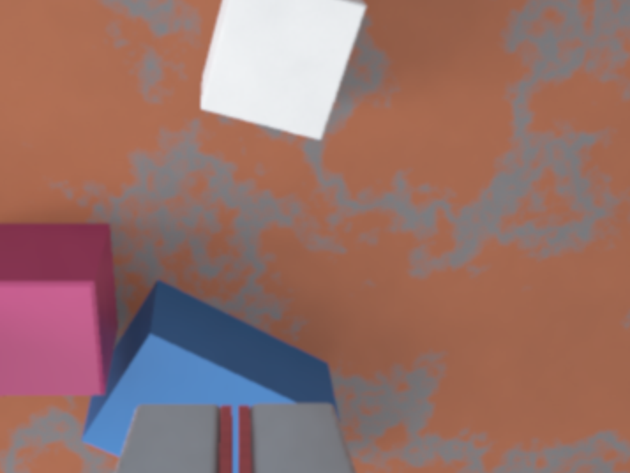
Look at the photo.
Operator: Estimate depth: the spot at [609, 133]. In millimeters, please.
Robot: About 334 mm.
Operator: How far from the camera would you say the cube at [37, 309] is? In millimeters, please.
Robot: About 286 mm.
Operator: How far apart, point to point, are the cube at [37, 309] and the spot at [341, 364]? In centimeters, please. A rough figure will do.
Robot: My estimate is 14 cm.
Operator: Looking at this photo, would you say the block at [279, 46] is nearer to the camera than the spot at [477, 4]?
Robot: Yes.
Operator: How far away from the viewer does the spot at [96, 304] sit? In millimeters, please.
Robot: Close to 289 mm.
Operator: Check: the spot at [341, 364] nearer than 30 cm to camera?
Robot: No.
